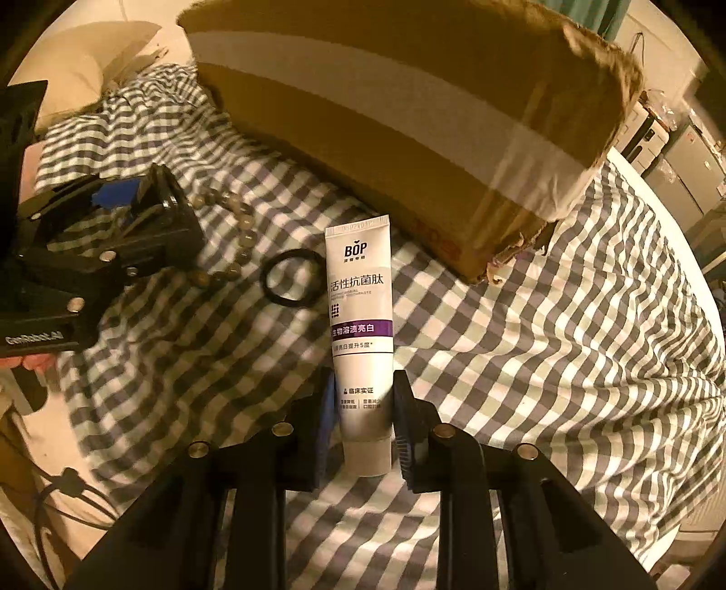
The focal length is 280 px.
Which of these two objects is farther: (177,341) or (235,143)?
(235,143)

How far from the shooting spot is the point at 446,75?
62 millimetres

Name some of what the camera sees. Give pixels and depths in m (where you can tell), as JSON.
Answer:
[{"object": "black ring", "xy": [290, 279]}, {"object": "tube", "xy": [360, 318], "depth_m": 0.114}]

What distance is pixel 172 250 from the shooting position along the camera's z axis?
10.4 centimetres

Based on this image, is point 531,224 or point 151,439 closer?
point 531,224

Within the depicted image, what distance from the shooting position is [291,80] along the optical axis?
10.1 cm

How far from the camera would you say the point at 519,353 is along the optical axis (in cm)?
13.8

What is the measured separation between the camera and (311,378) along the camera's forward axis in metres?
0.144

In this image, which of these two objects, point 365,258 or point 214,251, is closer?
point 365,258

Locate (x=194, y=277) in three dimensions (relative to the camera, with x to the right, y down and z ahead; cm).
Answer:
(-11.4, -1.8, 16.3)

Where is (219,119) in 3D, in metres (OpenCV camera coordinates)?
(-0.153, -0.198, 0.221)

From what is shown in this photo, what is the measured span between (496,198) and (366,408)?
0.312 feet

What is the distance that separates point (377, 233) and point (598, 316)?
0.161 m

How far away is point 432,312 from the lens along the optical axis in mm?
147

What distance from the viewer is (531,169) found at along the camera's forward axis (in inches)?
2.77

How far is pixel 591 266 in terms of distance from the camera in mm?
150

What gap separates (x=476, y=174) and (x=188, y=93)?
1.318 ft
